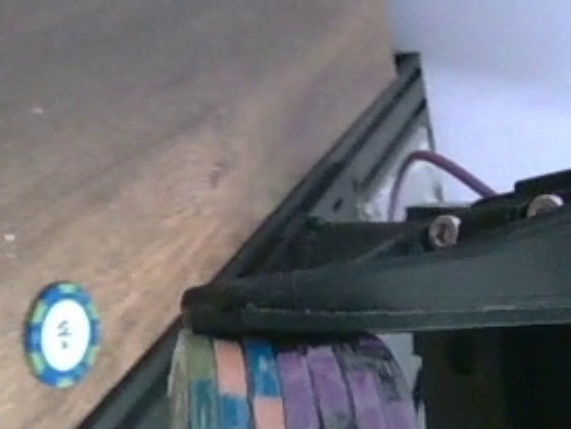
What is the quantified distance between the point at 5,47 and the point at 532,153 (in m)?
0.563

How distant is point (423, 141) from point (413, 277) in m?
0.659

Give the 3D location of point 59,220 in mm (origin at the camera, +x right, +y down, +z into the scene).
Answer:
(-89, 2, 316)

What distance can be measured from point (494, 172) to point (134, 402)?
50.6 centimetres

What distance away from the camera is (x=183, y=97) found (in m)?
0.400

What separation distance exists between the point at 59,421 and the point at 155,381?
6.4 centimetres

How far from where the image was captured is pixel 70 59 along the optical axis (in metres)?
0.323

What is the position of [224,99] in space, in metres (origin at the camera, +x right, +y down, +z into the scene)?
(-0.033, -0.062, 0.437)

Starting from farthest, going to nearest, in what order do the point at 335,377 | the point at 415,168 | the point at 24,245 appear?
1. the point at 415,168
2. the point at 24,245
3. the point at 335,377

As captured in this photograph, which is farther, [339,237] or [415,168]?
[415,168]

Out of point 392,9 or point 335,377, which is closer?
point 335,377

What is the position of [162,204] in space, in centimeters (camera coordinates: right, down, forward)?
(-5.8, -0.5, 38.1)

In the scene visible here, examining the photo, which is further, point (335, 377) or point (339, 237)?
point (339, 237)

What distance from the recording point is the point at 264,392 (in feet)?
0.303

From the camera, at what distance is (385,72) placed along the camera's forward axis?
2.204 feet

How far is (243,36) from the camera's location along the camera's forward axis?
17.95 inches

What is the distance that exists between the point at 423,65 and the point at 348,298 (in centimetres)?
66.9

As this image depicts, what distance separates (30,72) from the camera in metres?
0.301

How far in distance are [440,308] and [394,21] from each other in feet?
2.161

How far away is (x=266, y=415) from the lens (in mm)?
90

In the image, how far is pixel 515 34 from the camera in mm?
704

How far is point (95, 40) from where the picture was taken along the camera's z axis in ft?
1.108

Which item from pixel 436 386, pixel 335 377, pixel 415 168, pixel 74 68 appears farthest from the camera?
pixel 415 168
